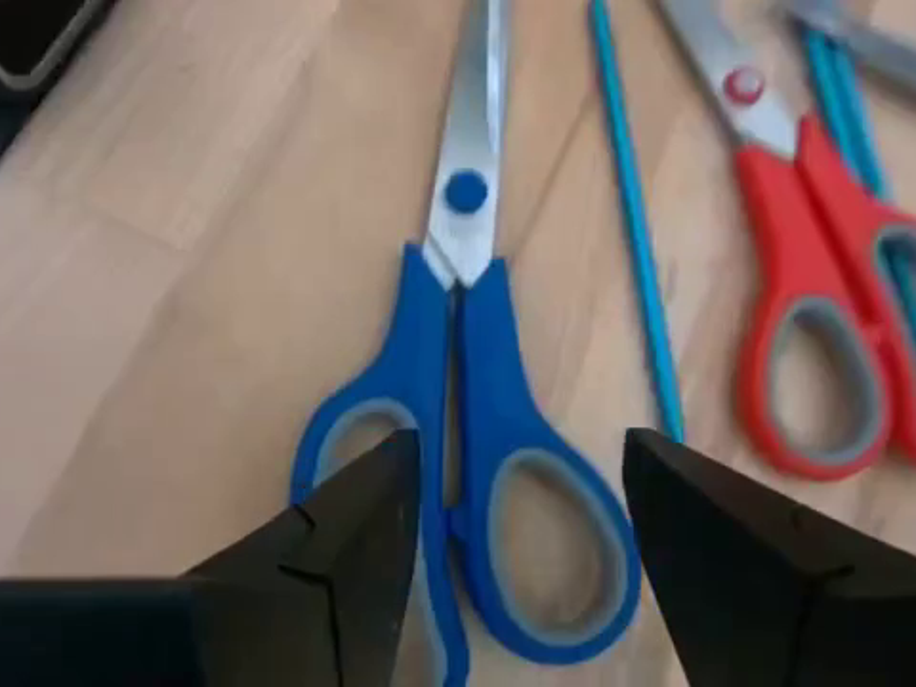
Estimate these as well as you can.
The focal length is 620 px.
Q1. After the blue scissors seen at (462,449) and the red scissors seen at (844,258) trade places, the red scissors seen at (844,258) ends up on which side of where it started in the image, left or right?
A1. Left.

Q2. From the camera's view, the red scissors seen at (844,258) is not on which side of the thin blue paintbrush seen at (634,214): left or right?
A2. Left.

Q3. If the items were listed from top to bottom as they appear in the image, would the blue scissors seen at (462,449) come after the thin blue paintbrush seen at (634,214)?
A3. Yes.

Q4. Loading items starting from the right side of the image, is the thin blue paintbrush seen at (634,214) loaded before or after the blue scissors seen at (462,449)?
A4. Before.

